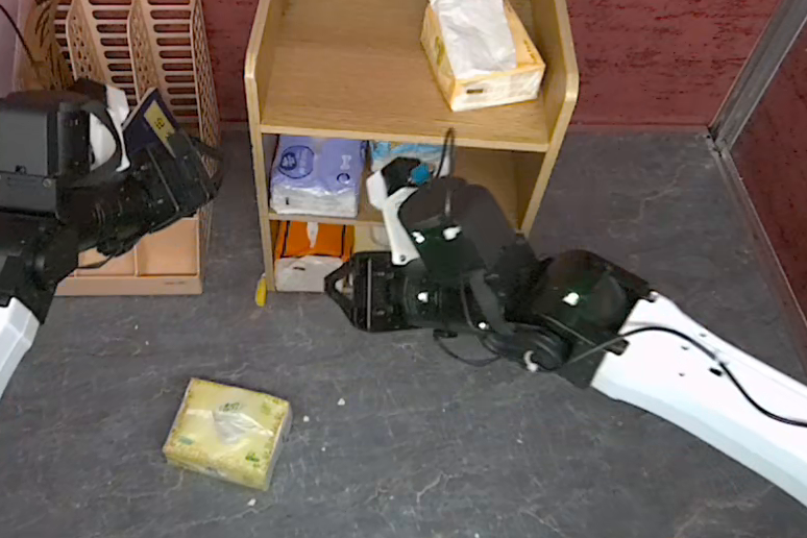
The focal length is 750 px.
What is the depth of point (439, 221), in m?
0.521
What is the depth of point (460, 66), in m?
0.758
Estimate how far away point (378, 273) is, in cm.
62.4
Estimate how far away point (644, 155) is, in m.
1.222
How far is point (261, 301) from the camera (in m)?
1.018
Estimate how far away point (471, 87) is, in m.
0.776
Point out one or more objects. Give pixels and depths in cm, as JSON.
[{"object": "purple tissue pack", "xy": [310, 175], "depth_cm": 86.9}]
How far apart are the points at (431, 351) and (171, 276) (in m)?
0.357
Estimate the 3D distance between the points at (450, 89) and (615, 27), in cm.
46.9
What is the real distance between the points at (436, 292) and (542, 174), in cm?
28.1
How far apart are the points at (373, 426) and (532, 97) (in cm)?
43.4
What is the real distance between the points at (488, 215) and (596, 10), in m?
0.698
